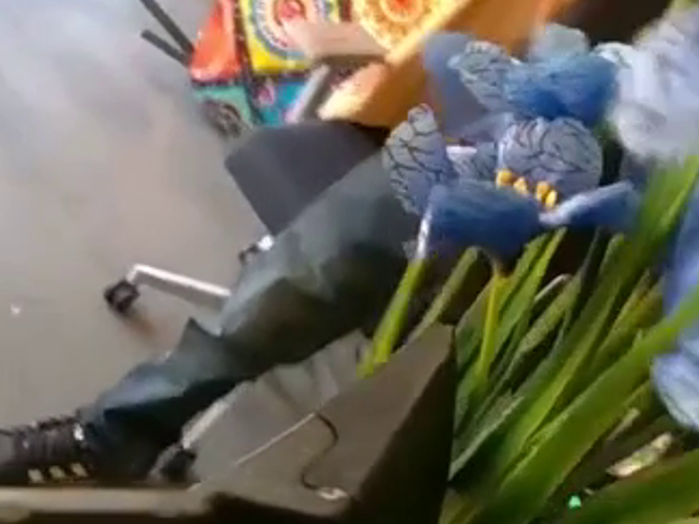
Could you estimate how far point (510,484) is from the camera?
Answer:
97 mm, roughly.
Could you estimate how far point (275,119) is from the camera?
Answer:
2164 mm, roughly.
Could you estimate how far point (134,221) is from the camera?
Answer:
1859 mm, roughly.
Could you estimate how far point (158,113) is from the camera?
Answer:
2238 mm, roughly.
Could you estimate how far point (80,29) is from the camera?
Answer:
2303 mm, roughly.
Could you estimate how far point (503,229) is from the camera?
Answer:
100 mm, roughly.
